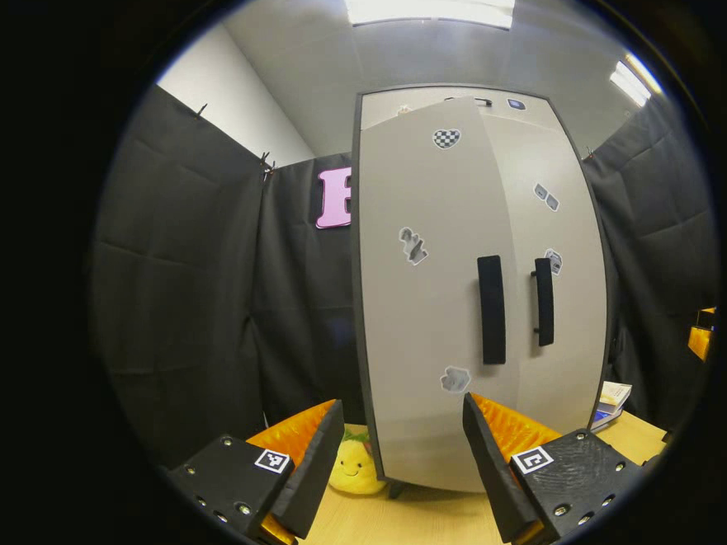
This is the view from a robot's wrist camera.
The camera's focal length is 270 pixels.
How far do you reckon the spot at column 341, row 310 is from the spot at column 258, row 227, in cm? Approximately 74 cm
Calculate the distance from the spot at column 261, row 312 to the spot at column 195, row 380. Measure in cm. Approximately 54 cm
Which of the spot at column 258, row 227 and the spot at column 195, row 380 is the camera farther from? The spot at column 258, row 227
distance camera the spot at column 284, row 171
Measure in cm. Approximately 147 cm
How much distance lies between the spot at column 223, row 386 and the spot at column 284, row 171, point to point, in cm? Approximately 138 cm
